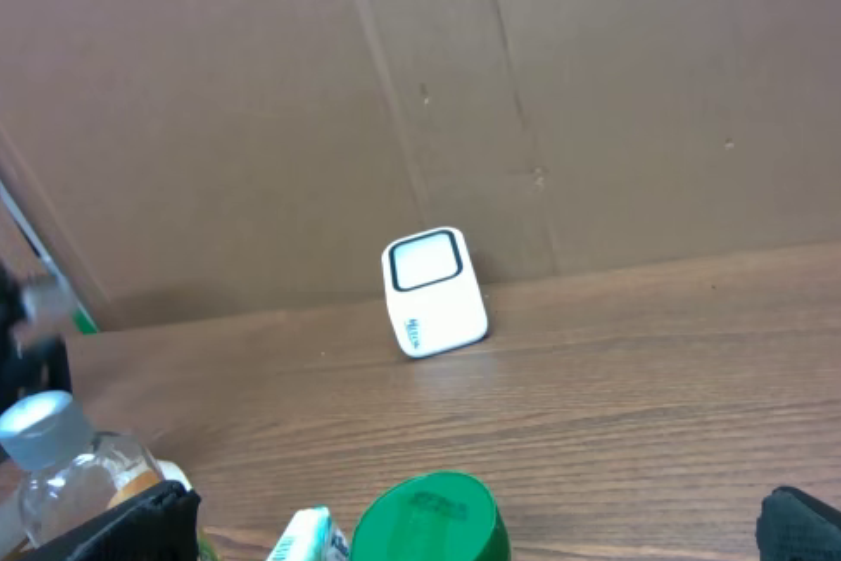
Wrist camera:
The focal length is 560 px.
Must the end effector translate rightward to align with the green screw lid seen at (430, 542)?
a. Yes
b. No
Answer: b
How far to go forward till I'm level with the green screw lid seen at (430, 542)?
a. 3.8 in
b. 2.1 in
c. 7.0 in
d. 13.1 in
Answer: a
